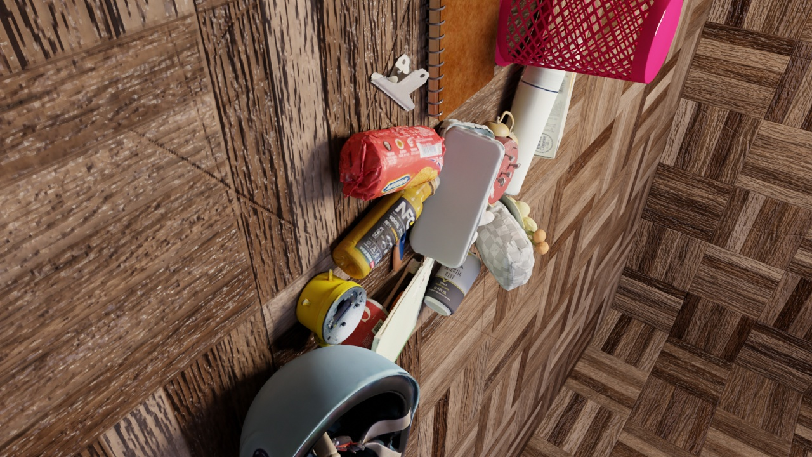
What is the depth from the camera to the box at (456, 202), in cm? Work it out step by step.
Edges: (479, 125), (439, 262)
True size parallel to the image plane ≈ 21.0 cm
Size in pixels = √((479 − 439)² + (262 − 125)²) = 143 px
Focal length ≈ 580 px
Depth = focal length × true size / size in pixels = 580 × 21.0 / 143 = 85.2 cm
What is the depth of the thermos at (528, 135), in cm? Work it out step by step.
Edges: (553, 68), (504, 192)
True size parallel to the image plane ≈ 23.3 cm
Size in pixels = √((553 − 504)² + (192 − 68)²) = 133 px
Depth = focal length × true size / size in pixels = 580 × 23.3 / 133 = 101.6 cm
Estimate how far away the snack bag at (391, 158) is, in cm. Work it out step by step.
Edges: (339, 170), (445, 149)
True size parallel to the image plane ≈ 13.1 cm
Size in pixels = √((445 − 339)² + (170 − 149)²) = 108 px
Depth = focal length × true size / size in pixels = 580 × 13.1 / 108 = 70.4 cm
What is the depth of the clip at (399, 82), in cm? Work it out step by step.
Edges: (372, 73), (414, 107)
True size parallel to the image plane ≈ 6.5 cm
Size in pixels = √((414 − 372)² + (107 − 73)²) = 54 px
Depth = focal length × true size / size in pixels = 580 × 6.5 / 54 = 69.8 cm
